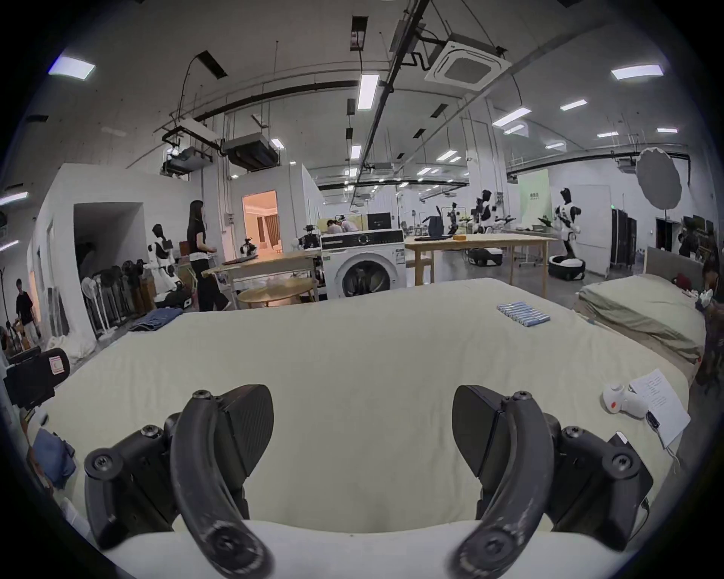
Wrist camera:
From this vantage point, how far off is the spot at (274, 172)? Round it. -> Depth: 5.5 meters.
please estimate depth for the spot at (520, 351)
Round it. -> Approximately 0.4 meters.
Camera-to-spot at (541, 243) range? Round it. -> Around 1.6 meters.
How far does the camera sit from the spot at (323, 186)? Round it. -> Maybe 7.7 meters.
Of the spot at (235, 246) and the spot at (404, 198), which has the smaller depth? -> Closer: the spot at (235, 246)
